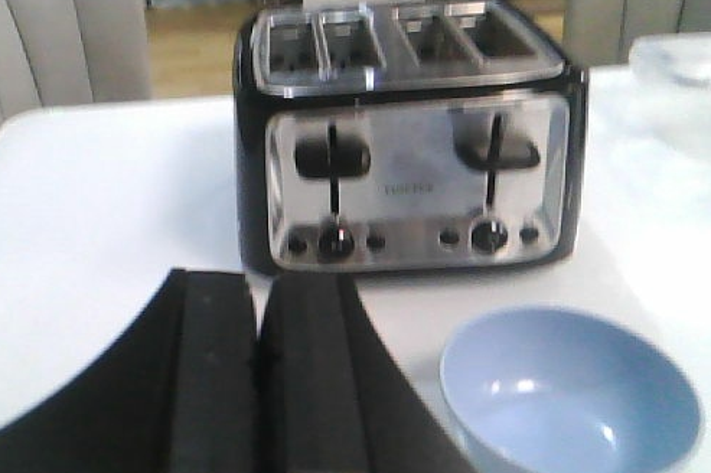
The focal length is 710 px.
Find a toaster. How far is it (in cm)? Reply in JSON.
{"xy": [410, 130], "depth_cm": 50.0}
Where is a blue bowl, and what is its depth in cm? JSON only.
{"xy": [564, 395], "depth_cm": 44.7}
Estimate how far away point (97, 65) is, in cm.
168.2
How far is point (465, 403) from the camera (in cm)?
44.3
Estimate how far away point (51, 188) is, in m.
0.759
